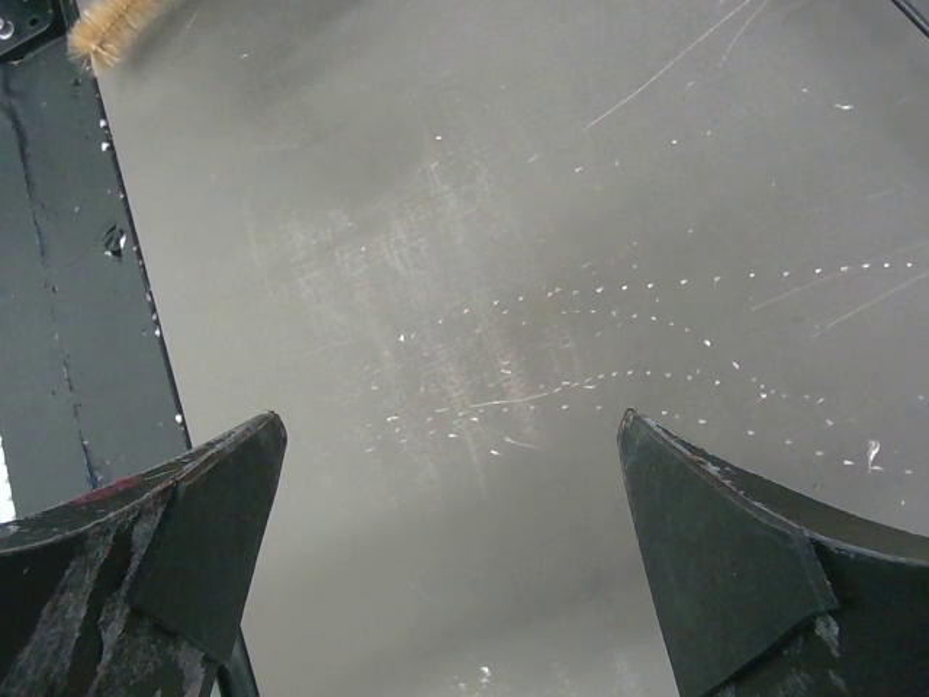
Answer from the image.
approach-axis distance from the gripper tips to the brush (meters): 0.317
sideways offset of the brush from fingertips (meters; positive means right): -0.227
